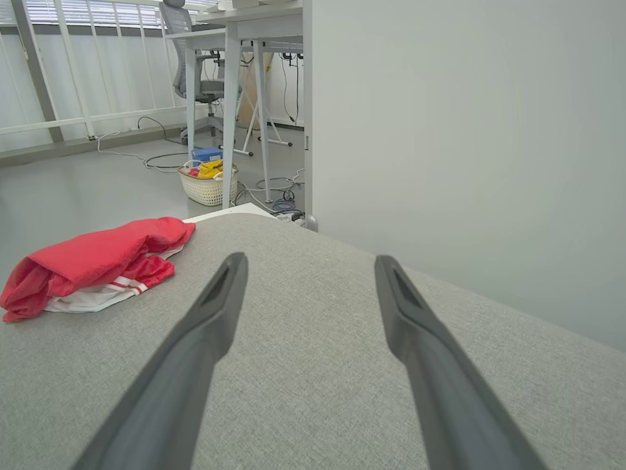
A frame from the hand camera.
the basket near <203, 190> distance from viewpoint: 1.54m
estimated width of the garment near <99, 268>: 0.09m
the basket near <203, 190> to the garment near <99, 268> straight line: 1.25m
the garment near <99, 268> camera depth: 0.35m
